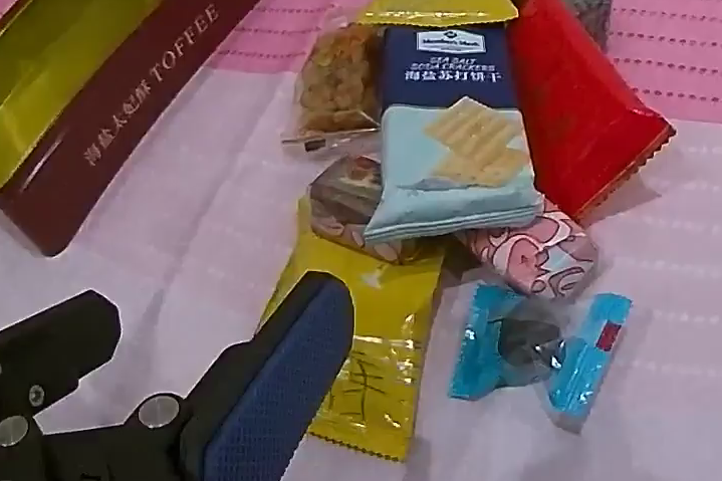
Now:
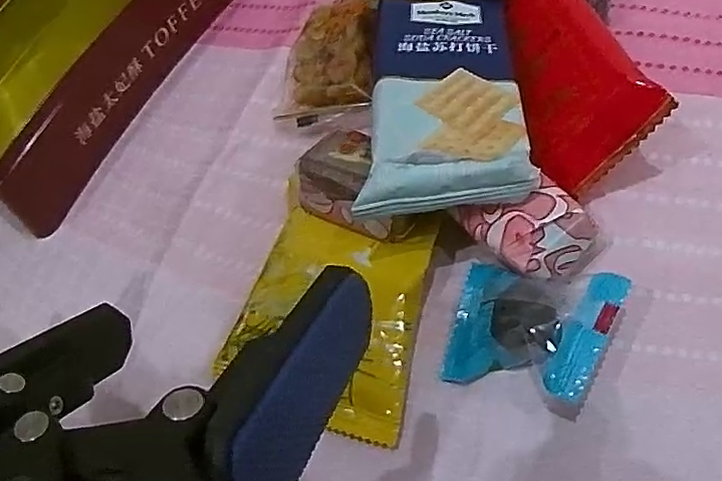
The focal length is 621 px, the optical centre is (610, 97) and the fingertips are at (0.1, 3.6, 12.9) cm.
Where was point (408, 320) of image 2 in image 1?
[417, 339]
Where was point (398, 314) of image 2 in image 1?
[407, 333]
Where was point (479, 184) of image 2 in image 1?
[486, 209]
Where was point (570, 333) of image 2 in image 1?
[574, 350]
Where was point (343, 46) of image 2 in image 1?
[350, 73]
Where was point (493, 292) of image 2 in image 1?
[500, 312]
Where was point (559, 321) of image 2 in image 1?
[564, 340]
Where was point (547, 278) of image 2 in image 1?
[552, 298]
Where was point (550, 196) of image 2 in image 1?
[554, 220]
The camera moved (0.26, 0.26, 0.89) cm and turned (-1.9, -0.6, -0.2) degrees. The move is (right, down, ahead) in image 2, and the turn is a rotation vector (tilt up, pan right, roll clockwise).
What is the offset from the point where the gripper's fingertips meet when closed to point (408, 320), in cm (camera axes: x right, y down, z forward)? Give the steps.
In image 1: (417, 339)
Lens distortion: large, but it has little effect on this depth
Corrected for the turn = (417, 339) rotated by (1.9, 0.6, 0.2) degrees = (426, 314)
Parallax in x = 426 - 408 = 18 px
Pixels from centre = 426 - 610 = -184 px
Depth = (focal length * move right - pixels from centre * move ahead) / parallax = (621 * 0.26 - (-184) * 0.89) / 18 = (161.46 - (-163.76)) / 18 = 325.22 / 18 = 18.1 cm
Right of the camera ~ -6.4 cm
Down from the camera ~ 7.1 cm
Offset = (right, down, depth) - fingertips = (-6.4, 7.1, 18.1) - (0.1, 3.6, 12.9) = (-6.5, 3.5, 5.2) cm
Between the fingers? no
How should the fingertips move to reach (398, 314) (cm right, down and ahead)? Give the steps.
In image 1: (407, 333)
Lens distortion: large, but it has little effect on this depth
Corrected for the turn = (407, 333) rotated by (1.9, 0.6, 0.2) degrees = (416, 308)
Parallax in x = 416 - 398 = 18 px
Pixels from centre = 416 - 610 = -194 px
Depth = (focal length * move right - pixels from centre * move ahead) / parallax = (621 * 0.26 - (-194) * 0.89) / 18 = (161.46 - (-172.66)) / 18 = 334.12 / 18 = 18.6 cm
Right of the camera ~ -6.9 cm
Down from the camera ~ 7.1 cm
Offset = (right, down, depth) - fingertips = (-6.9, 7.1, 18.6) - (0.1, 3.6, 12.9) = (-7.0, 3.5, 5.7) cm
Between the fingers? no
